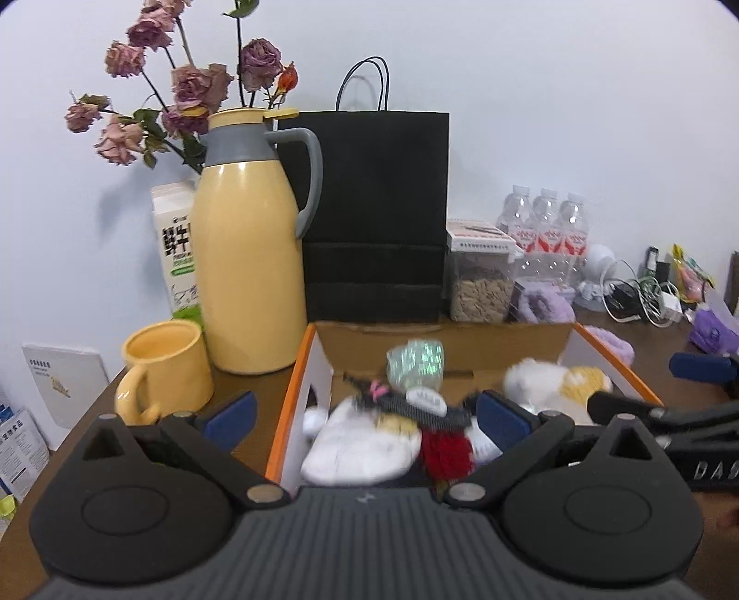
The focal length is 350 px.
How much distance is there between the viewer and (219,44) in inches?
18.26

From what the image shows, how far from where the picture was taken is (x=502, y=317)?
548 mm

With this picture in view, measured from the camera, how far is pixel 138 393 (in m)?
0.28

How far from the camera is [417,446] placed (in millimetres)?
246

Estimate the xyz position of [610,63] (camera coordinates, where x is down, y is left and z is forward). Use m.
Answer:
(-0.538, -0.535, 0.466)

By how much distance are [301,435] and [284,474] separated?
0.185 feet

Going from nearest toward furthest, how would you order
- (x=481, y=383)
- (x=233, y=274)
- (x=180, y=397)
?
1. (x=180, y=397)
2. (x=233, y=274)
3. (x=481, y=383)

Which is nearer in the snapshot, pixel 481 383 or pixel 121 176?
pixel 481 383

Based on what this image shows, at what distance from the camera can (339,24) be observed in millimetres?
464

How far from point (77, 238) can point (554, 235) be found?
3.443 ft

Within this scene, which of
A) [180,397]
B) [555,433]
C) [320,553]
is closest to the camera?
[320,553]

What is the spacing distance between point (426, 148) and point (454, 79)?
0.20 meters

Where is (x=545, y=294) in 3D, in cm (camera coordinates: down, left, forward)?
(-2.0, -26.2, 46.1)

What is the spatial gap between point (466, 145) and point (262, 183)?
397mm

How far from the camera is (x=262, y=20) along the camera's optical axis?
0.45 meters

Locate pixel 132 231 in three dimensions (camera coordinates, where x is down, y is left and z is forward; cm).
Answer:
(-16.4, 50.3, 60.2)

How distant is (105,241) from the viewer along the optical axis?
1.983 ft

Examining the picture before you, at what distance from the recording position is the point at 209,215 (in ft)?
1.13

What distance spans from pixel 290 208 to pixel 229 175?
3.22 inches

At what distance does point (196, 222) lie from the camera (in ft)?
1.16

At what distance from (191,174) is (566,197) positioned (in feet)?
2.45

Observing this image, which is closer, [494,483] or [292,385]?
[494,483]
